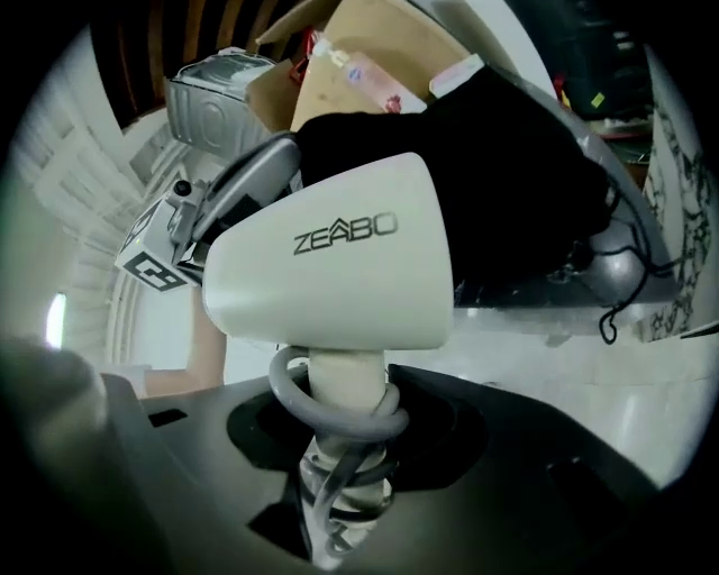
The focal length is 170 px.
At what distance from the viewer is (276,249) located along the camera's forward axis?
76mm

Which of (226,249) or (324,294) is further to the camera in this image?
(226,249)

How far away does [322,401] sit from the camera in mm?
80

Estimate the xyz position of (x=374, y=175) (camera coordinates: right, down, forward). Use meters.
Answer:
(0.007, -0.046, 0.065)

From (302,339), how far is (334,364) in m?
0.021

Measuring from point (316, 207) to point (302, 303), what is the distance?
0.044 metres

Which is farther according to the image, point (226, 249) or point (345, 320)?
point (226, 249)

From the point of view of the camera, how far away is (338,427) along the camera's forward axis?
2.42 inches

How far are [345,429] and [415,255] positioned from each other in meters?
0.080

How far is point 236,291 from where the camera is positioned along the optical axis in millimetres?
86

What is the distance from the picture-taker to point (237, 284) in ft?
0.280

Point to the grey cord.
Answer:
(335, 417)

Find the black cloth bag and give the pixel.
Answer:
(493,170)

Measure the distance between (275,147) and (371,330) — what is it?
5.04 inches

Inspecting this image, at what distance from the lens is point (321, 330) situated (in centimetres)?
7.5

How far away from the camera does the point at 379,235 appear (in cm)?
6.3

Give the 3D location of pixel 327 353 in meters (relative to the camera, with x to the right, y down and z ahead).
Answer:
(-0.017, 0.036, 0.084)

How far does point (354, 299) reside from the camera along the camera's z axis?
66 mm
